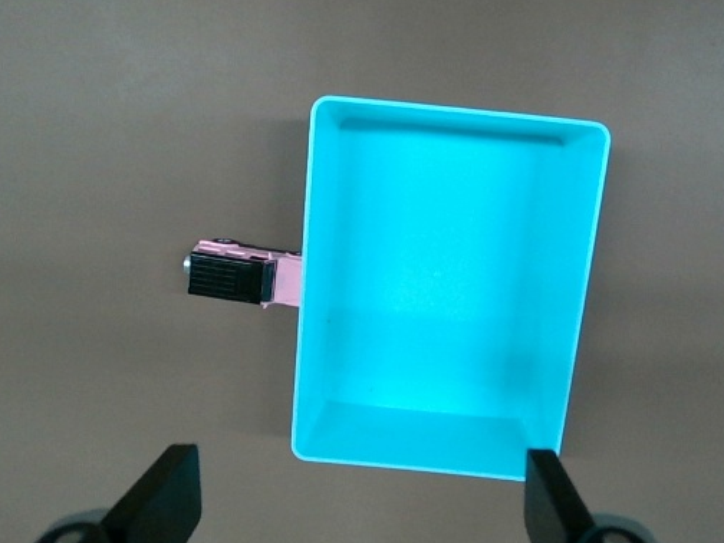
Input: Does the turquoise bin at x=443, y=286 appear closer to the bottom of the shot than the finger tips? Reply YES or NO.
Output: NO.
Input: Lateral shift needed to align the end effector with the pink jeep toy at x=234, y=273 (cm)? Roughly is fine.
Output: Roughly 14 centimeters to the left for the pink jeep toy at x=234, y=273.
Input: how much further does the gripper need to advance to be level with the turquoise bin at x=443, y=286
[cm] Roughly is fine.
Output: 40 centimeters or so.
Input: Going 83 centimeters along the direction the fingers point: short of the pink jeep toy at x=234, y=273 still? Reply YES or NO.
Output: NO
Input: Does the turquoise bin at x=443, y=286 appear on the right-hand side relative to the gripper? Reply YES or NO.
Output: YES
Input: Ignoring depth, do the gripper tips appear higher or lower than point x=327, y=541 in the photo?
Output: The gripper tips are higher in the photo.
